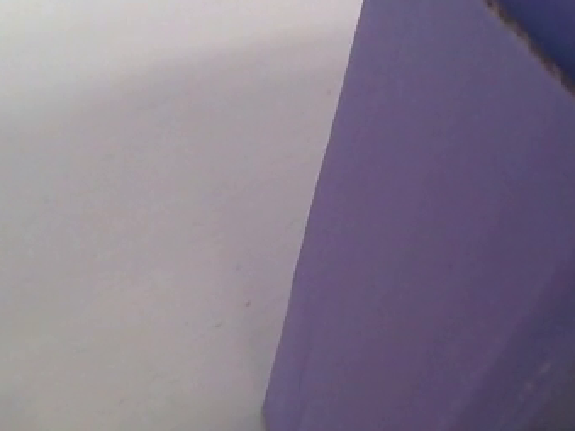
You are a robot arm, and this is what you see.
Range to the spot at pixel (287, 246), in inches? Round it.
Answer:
6
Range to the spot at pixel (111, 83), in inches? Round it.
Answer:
7
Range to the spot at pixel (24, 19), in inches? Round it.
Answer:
7
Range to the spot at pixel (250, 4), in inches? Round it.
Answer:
8
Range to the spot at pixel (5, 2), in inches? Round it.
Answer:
7
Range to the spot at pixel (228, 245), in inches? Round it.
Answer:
6
